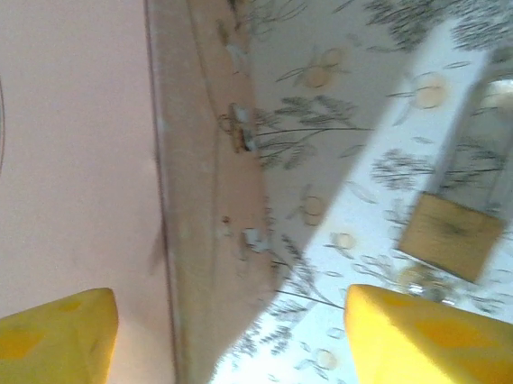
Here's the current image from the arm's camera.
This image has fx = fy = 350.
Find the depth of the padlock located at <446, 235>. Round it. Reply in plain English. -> Depth: 14 cm.
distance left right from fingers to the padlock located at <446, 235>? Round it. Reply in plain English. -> Roughly 9 cm to the right.
